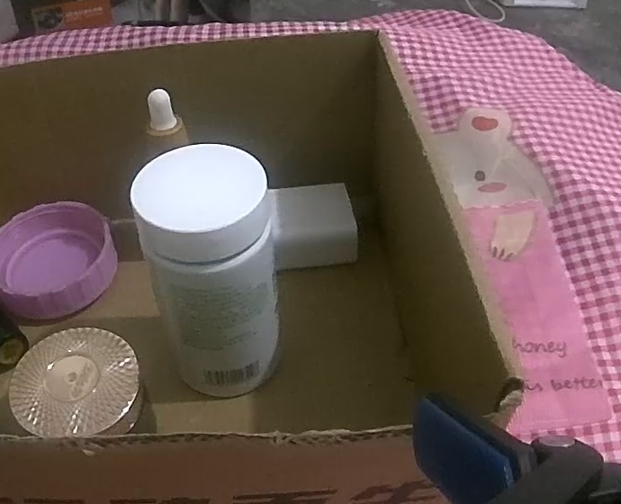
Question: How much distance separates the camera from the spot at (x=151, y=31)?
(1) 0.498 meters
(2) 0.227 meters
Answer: 1

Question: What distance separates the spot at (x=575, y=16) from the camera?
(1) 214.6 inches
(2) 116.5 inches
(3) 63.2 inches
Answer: 3

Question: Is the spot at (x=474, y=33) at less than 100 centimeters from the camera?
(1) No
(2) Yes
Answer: 2

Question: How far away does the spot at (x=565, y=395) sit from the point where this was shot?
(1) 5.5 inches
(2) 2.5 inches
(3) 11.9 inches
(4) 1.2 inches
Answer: 3

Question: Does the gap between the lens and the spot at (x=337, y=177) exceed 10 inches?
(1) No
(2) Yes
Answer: 2

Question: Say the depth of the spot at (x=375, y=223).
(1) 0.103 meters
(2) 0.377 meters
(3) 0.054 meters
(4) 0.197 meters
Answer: 2

